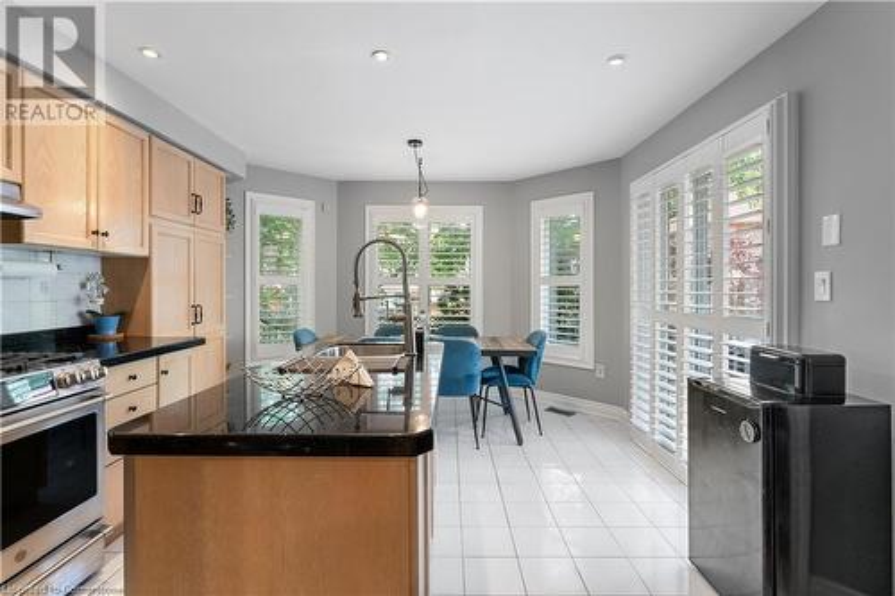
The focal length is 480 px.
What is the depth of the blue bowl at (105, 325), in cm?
279.9
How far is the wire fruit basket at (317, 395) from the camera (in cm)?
131.1
